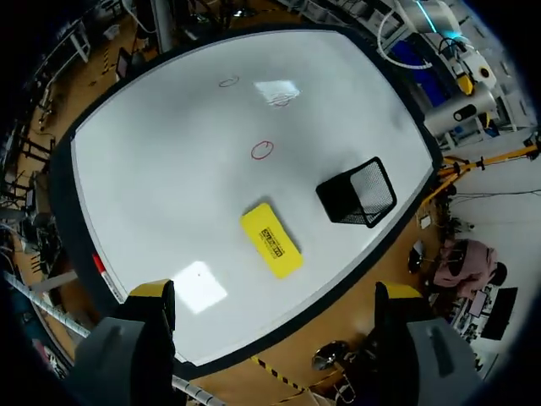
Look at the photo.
How much length does the yellow eraser at pixel (259, 223) have (centimeters)? Digits only. -> 11
From this vantage point, how far off is the yellow eraser at pixel (259, 223) (centimeters)? Digits only. -> 25
Is the yellow eraser at pixel (259, 223) small enough across to fit a 2 centimetres opening? Return a boolean. -> false
